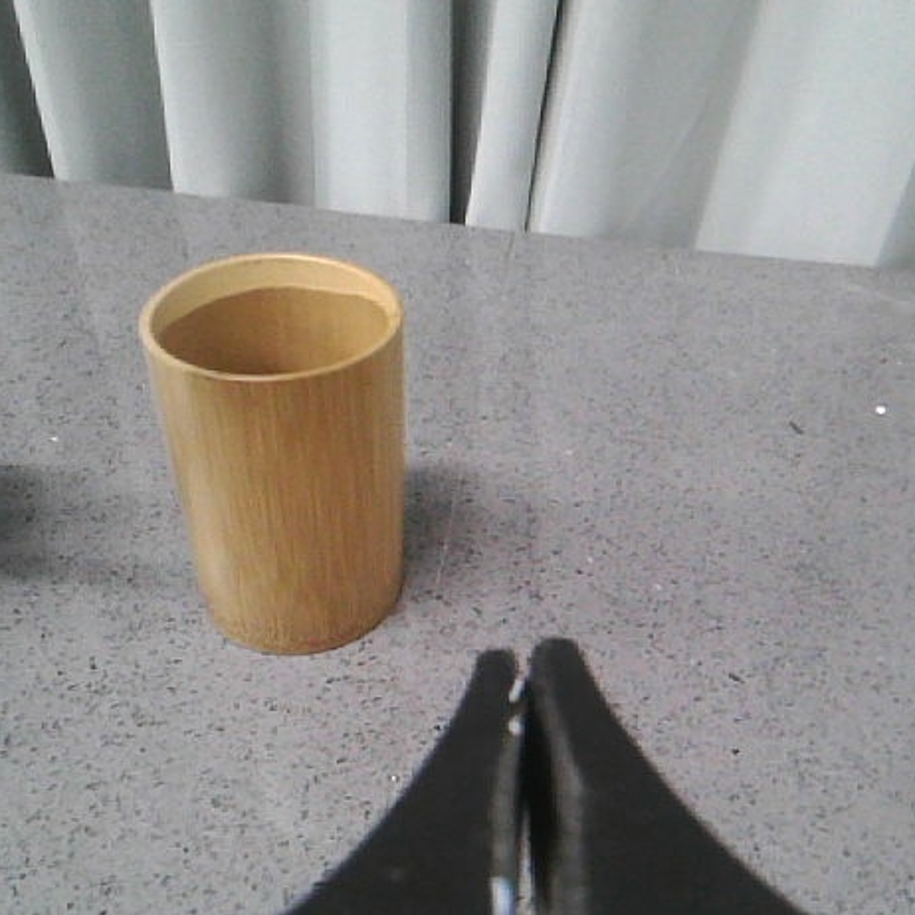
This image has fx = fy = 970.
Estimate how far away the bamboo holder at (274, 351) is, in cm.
35.3
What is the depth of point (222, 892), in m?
0.299
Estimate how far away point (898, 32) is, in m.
0.570
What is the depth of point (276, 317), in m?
0.356
